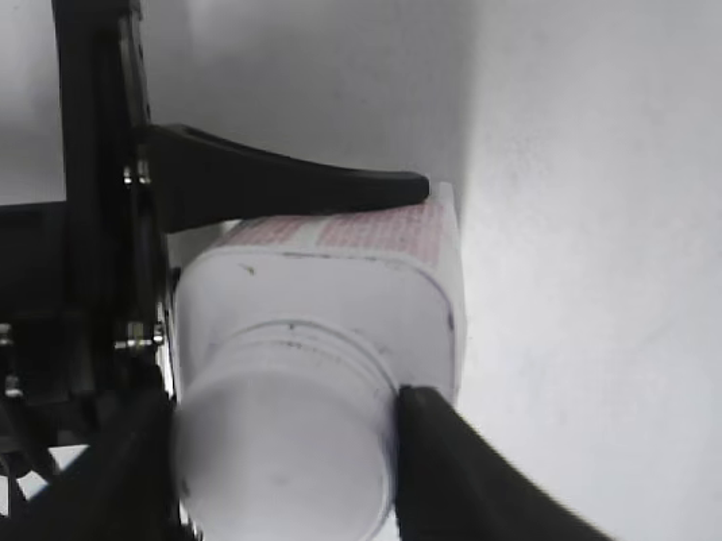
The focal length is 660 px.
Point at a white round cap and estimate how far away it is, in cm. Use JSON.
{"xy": [285, 459], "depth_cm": 10.8}
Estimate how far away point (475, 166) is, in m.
0.195
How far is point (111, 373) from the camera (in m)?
0.154
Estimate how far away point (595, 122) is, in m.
0.183
